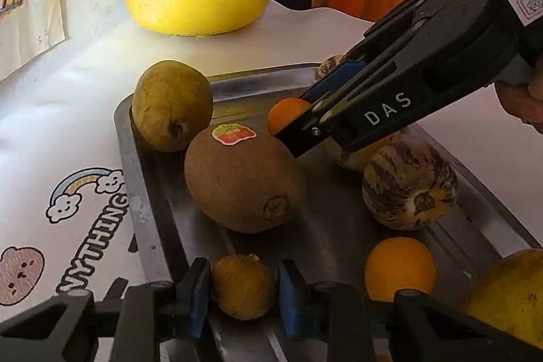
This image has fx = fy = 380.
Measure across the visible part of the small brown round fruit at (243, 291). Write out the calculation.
Actual size ≈ 2.7 cm
Edge pixels: (243, 255), (243, 320)
Apparent size = 320 - 255 = 65 px
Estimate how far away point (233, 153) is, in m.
0.17
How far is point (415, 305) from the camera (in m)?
0.08
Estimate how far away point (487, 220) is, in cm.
19.4
